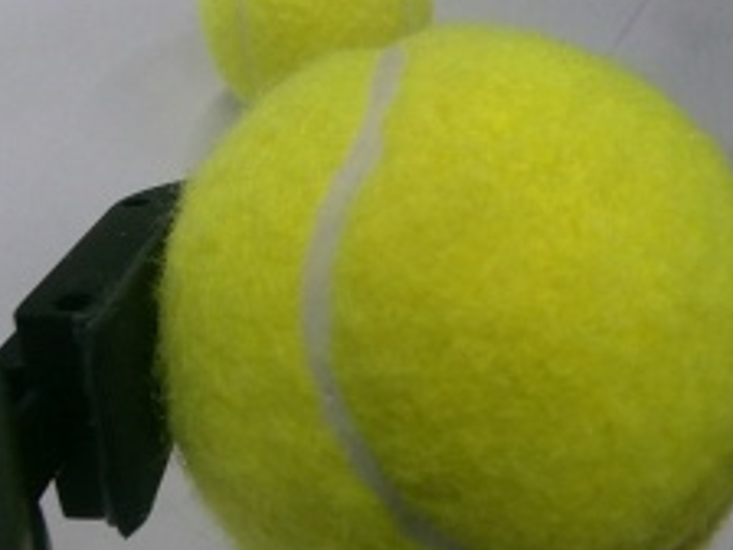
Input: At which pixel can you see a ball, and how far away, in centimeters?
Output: (463, 342), 4.7 cm
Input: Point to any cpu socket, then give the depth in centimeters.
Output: Cpu socket not visible
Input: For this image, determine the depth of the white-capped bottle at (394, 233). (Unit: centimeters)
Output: Can't see any white-capped bottle
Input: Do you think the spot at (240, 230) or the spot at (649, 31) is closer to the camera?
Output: The spot at (240, 230)
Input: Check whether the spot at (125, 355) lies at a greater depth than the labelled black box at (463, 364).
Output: Not in the image
